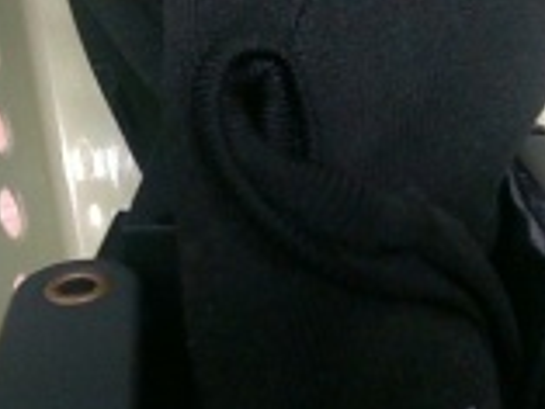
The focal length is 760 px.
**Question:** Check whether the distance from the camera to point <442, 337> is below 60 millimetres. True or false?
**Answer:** false

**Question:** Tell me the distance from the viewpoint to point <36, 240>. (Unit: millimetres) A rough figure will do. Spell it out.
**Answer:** one hundred thirty-four millimetres

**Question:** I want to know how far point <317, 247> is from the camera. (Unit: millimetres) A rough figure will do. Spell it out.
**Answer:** sixty-six millimetres

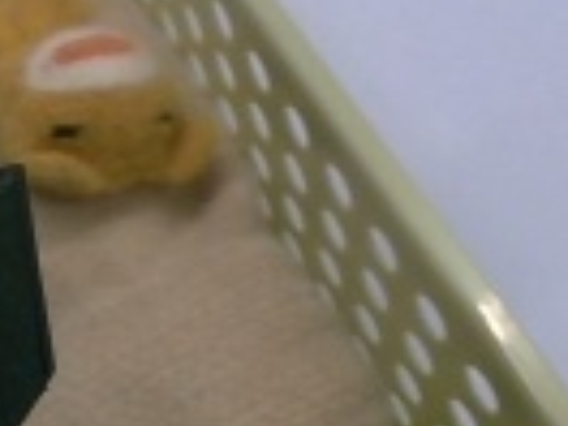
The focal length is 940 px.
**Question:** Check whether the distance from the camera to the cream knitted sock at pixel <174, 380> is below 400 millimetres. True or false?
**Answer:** true

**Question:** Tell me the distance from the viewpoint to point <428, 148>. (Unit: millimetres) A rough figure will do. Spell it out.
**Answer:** two hundred fifty-five millimetres

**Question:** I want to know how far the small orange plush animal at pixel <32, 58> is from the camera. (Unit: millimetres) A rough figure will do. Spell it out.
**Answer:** one hundred ninety-five millimetres

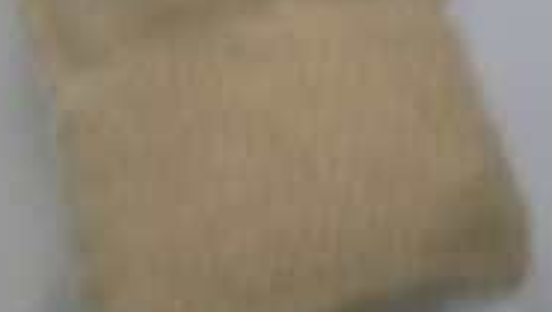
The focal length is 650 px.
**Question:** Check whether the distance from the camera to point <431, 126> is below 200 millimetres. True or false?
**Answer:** true

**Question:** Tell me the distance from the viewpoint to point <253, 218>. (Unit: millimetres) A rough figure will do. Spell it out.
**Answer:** one hundred two millimetres

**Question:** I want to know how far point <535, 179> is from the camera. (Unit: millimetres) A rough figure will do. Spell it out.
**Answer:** one hundred fifty-five millimetres

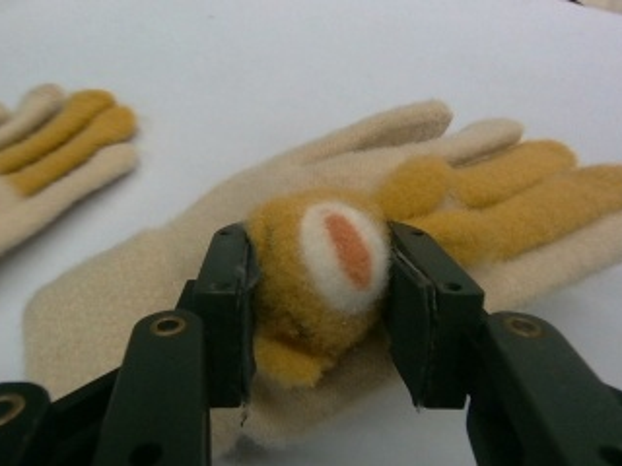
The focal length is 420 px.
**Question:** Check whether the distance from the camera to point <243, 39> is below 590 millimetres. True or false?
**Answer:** true

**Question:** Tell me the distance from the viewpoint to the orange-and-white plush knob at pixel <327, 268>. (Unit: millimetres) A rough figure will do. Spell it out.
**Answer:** seventy-nine millimetres

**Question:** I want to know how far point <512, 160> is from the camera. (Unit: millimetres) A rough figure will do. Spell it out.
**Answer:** one hundred thirty-two millimetres

